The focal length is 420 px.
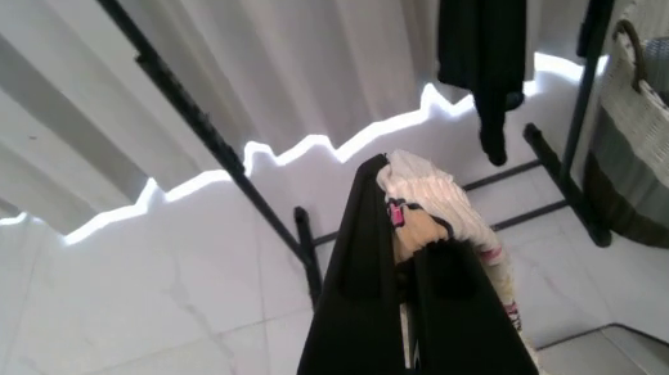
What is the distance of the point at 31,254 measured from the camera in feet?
4.70

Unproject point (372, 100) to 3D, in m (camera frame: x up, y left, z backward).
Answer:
(0.277, -0.124, -1.324)

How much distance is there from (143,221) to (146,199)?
8.6 centimetres

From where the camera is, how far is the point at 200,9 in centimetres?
103.8

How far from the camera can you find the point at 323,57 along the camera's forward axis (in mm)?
1184

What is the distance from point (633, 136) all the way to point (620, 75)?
0.12 m

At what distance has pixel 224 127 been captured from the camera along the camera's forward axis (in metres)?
1.32

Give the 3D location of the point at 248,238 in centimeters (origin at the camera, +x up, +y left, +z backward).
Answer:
(-15.1, 25.1, -126.1)

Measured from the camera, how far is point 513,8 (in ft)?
1.98

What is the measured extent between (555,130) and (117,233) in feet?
4.61

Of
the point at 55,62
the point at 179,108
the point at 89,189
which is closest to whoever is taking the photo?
the point at 179,108

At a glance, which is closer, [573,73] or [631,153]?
[631,153]

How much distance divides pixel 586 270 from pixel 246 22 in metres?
1.05

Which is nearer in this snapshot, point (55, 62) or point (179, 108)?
point (179, 108)

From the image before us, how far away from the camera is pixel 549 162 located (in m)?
1.12

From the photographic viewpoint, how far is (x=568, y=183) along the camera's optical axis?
106.1 cm

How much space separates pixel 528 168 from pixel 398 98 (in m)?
0.46

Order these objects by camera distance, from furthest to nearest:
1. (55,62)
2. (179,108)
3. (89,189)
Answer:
(89,189)
(55,62)
(179,108)

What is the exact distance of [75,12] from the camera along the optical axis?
3.194 feet

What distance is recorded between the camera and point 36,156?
1.29 meters

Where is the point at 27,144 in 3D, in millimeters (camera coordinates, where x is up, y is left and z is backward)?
(127, 895, -1254)

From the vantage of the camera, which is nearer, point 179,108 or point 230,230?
point 179,108

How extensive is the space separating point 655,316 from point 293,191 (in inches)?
38.33
